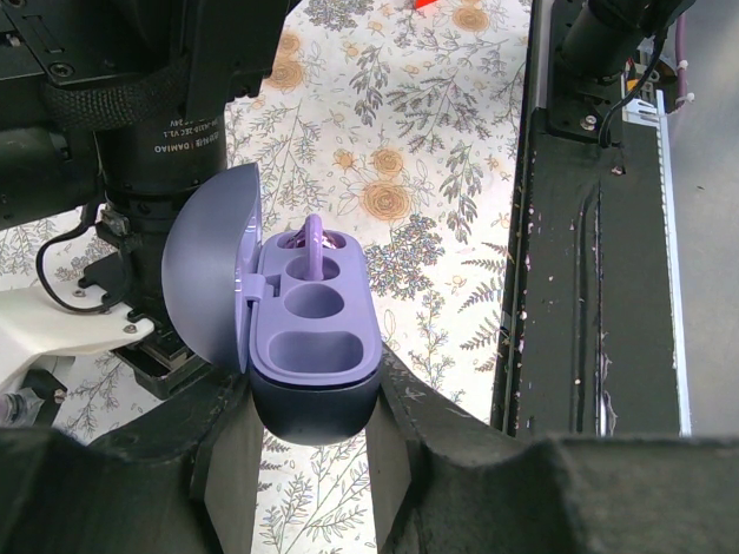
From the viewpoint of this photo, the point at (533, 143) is 0.489m away.
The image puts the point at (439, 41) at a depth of 0.535m.
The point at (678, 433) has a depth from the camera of 0.383m.
